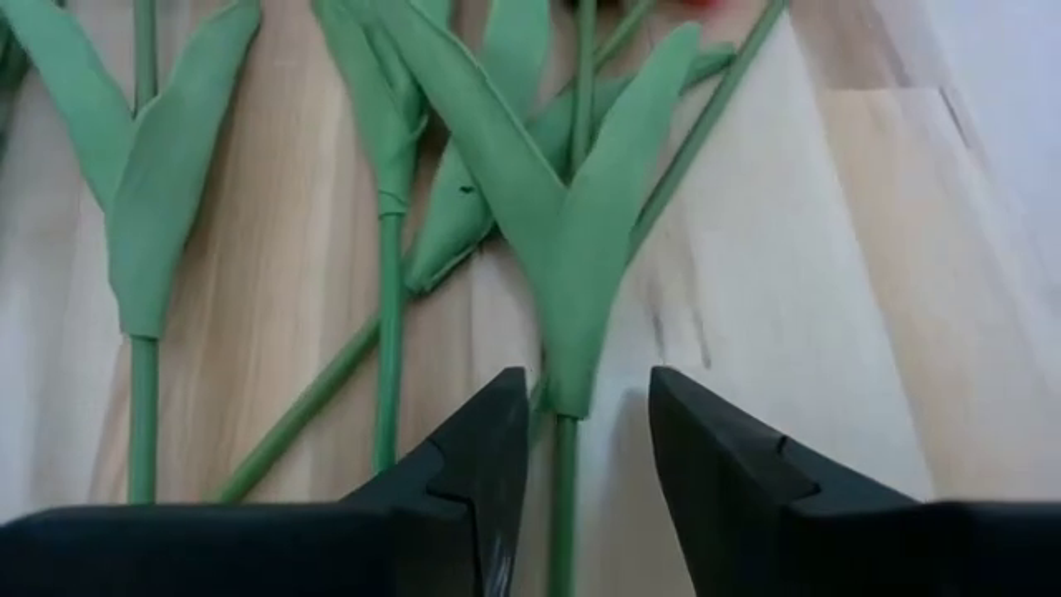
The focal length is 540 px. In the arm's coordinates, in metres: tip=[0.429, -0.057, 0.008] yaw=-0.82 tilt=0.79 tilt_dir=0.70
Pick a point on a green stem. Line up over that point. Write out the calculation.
Green stem: pixel (564, 481)
Going straight down, the gripper lands at: (588, 394)
Error right in the picture: about -0.005 m
Error up in the picture: about -0.017 m
Picture right, in the arm's axes = (cos(yaw), sin(yaw)) = (cos(-0.82), sin(-0.82)) = (0.682, -0.731)
Picture up, in the arm's axes = (-sin(yaw), cos(yaw)) = (0.731, 0.682)
Move = error right * picture right + error up * picture up = -0.005 * (0.682, -0.731) + (-0.017) * (0.731, 0.682) = (-0.016, -0.008) m
Goal = tip + move = (0.429, -0.057) + (-0.016, -0.008) = (0.413, -0.065) m
Distance to move = sqrt((-0.016)^2 + (-0.008)^2) = 0.018 m
Already lined up (within 0.02 m)? 0.018 < 0.02, so yes
